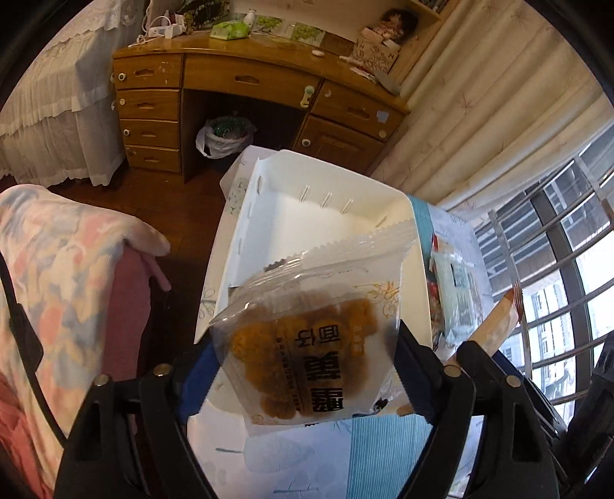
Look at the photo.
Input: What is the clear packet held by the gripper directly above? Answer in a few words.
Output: A white open container
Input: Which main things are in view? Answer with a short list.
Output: Snack packet, white container, wooden desk, curtain, barred window, patterned bedding
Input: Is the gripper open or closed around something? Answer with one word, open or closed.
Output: Closed
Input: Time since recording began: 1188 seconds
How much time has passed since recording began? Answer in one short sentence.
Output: 1188 seconds have passed since recording began.
Input: distance camera the spot at 177,305
Round it.
Output: 31 inches
